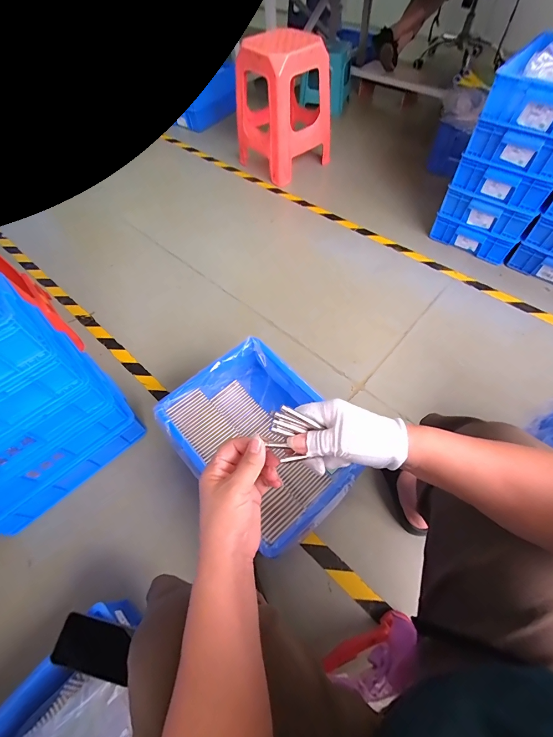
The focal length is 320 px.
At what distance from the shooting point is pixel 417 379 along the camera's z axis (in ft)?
3.286

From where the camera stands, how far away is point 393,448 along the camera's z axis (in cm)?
31.4

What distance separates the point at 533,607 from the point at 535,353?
0.930 meters

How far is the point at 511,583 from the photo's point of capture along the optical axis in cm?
34.2

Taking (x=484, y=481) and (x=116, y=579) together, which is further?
(x=116, y=579)

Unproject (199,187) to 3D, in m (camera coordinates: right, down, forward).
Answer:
(-0.395, -0.934, 1.628)

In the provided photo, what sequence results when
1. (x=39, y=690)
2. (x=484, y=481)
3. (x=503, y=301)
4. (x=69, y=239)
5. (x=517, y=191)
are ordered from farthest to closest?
(x=69, y=239) → (x=503, y=301) → (x=517, y=191) → (x=39, y=690) → (x=484, y=481)

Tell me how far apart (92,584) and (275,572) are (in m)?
0.414

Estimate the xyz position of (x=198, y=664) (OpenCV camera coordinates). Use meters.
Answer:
(-0.064, 0.243, 0.259)

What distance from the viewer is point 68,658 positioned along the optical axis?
1.807 feet

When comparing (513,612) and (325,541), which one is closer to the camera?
(513,612)

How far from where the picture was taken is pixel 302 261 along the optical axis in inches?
61.25

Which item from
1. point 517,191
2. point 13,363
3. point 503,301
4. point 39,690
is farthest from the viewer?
point 503,301

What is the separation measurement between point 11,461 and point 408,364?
3.479ft

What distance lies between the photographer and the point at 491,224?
42.95 inches

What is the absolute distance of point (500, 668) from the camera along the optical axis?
0.312 meters

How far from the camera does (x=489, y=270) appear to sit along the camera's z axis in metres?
1.184

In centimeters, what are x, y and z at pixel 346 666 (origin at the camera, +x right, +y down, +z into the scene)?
(12.9, 54.9, 58.2)

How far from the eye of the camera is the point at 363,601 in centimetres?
68.7

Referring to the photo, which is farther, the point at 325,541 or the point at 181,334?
the point at 181,334

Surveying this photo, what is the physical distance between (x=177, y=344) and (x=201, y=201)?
38.51 inches

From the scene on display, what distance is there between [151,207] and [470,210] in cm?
153.4

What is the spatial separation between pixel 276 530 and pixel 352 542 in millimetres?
268
